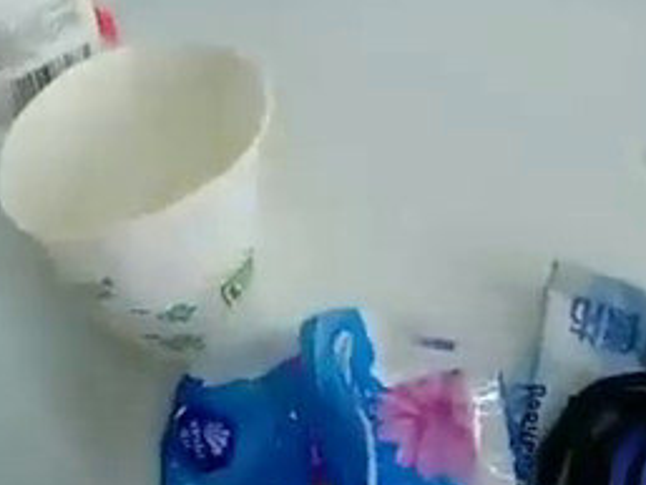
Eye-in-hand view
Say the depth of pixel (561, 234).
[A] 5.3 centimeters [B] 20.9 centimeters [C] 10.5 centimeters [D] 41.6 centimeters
B
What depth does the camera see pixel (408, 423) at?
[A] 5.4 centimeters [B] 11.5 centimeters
B
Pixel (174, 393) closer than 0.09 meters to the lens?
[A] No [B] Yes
A
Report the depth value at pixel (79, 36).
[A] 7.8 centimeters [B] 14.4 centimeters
B
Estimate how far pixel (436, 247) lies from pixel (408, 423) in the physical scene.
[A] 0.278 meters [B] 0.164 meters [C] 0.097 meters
C
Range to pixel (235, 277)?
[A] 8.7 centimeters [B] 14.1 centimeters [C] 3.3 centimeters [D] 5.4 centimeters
B
